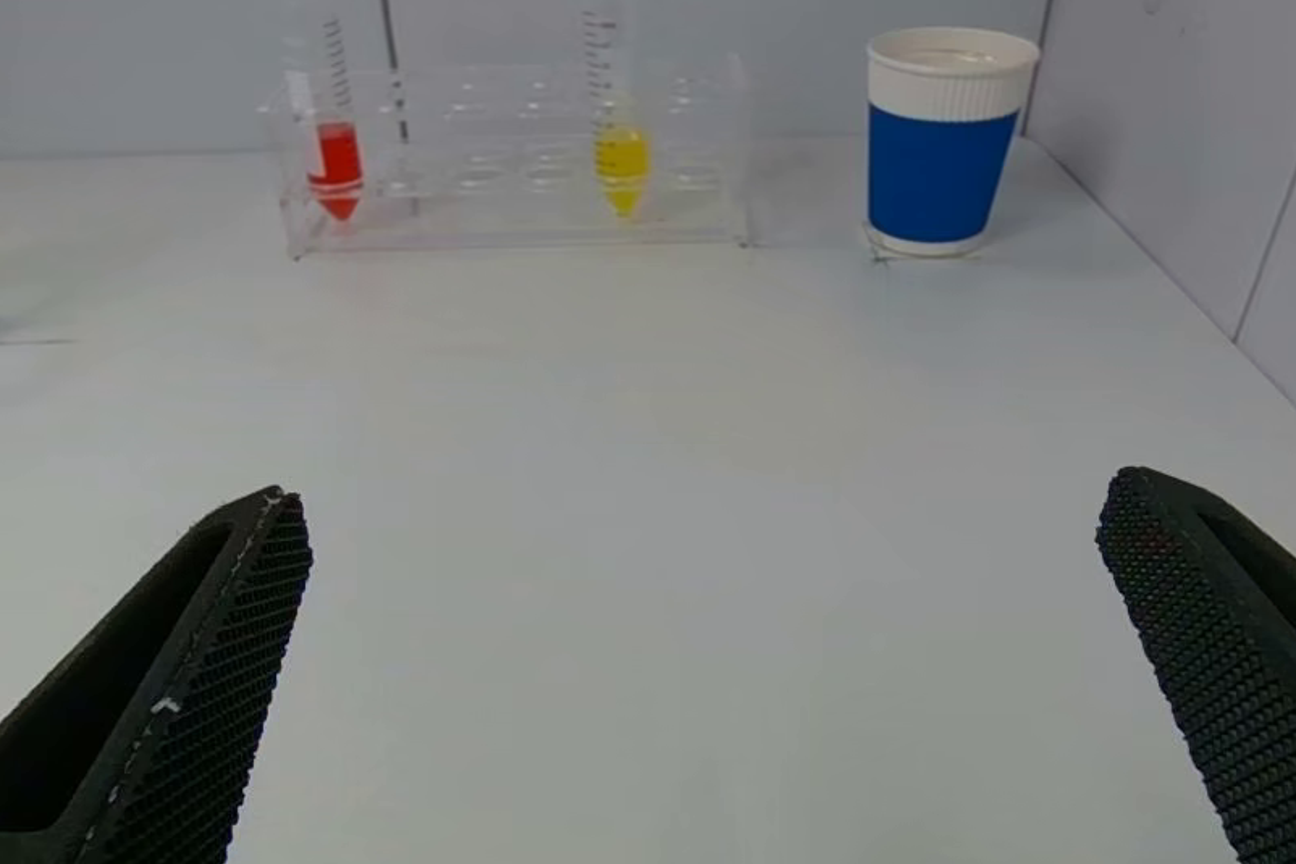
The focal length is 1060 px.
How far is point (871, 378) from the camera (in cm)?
42.3
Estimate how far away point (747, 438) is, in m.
0.39
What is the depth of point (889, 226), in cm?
50.8
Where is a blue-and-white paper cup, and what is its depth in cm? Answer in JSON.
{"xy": [949, 75], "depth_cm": 44.7}
